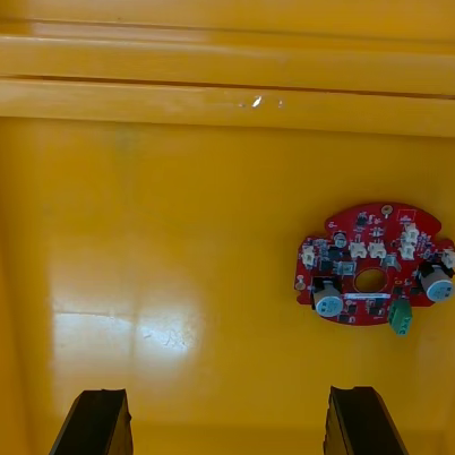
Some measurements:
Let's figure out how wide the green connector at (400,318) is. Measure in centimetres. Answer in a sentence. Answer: A grasp on the green connector at (400,318) requires a jaw opening of about 1.4 cm.
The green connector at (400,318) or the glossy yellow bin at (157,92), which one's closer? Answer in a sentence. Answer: Out of the glossy yellow bin at (157,92) and the green connector at (400,318), closest to the camera is the glossy yellow bin.
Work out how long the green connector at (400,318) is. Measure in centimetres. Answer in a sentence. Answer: The longest side of the green connector at (400,318) is approximately 2.2 cm.
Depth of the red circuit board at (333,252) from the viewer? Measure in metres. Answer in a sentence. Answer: From where the picture was taken, the red circuit board at (333,252) is about 0.256 m away.
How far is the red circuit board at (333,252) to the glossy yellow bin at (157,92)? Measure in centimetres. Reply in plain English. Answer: Straight-line distance, the red circuit board at (333,252) to the glossy yellow bin at (157,92): 14.1 cm.
